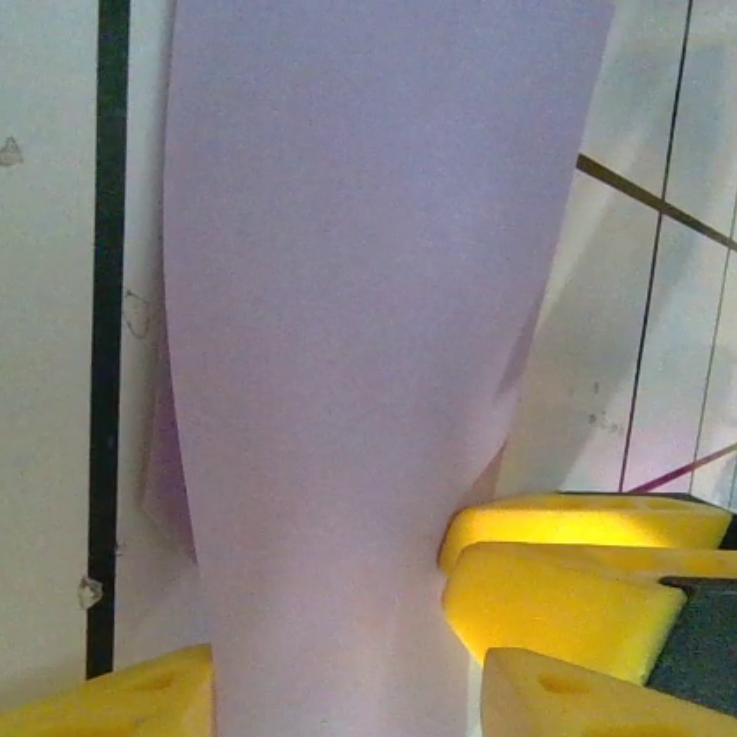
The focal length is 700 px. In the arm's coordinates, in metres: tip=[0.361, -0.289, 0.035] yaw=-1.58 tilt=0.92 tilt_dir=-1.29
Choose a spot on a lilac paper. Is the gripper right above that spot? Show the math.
Lilac paper: at (370, 157)
Spot straight below the gripper: (232, 623)
Gap right in the image ≈ 0.031 m
Gap up in the image ≈ 0.072 m
Image right, in the arm's axes = (cos(yaw), sin(yaw)) = (cos(-1.58), sin(-1.58)) = (-0.009, -1.000)
Image up, in the arm's axes = (-sin(yaw), cos(yaw)) = (1.000, -0.009)
Move = gap right × image right + gap up × image up = 0.031 × (-0.009, -1.000) + 0.072 × (1.000, -0.009) = (0.072, -0.032) m
Target = tip + move = (0.361, -0.289) + (0.072, -0.032) = (0.433, -0.321) m
Length of the move = √(0.072² + (-0.032)²) = 0.079 m
Lined up (within 0.02 m)? 0.079 ≥ 0.02, so no
